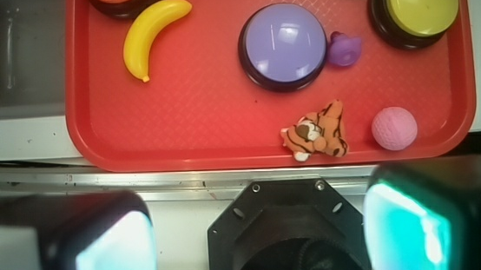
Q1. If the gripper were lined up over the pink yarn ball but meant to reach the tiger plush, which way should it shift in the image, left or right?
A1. Left

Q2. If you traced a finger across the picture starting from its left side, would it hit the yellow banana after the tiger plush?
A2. No

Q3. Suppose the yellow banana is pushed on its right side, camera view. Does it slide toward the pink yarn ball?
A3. No

